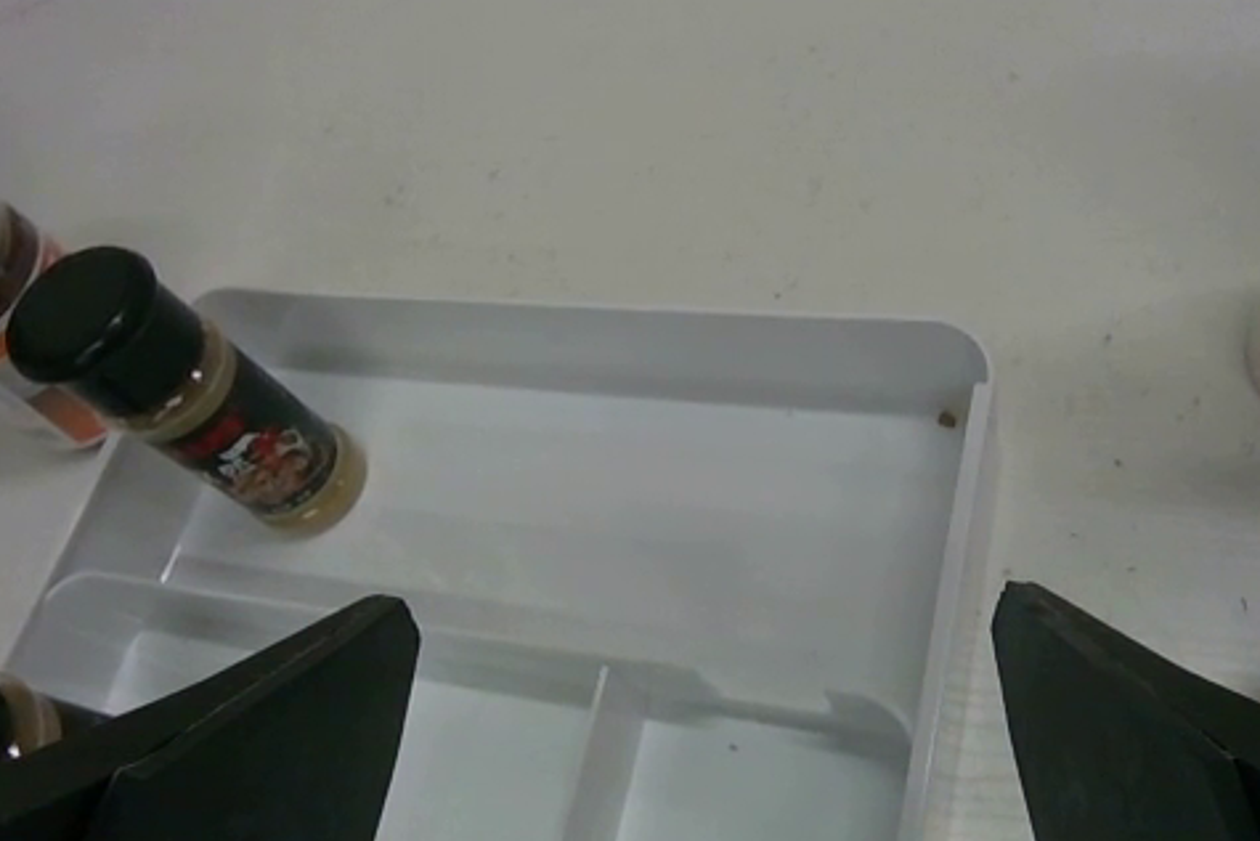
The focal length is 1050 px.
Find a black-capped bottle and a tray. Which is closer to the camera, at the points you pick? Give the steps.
Black-capped bottle: pixel (99, 330), depth ≈ 25.2 cm
Tray: pixel (683, 542), depth ≈ 30.6 cm
Comparison: 25.2 < 30.6
Closer to the camera: black-capped bottle
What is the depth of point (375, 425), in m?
0.355
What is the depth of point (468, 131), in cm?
41.4
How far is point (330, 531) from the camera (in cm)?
33.9
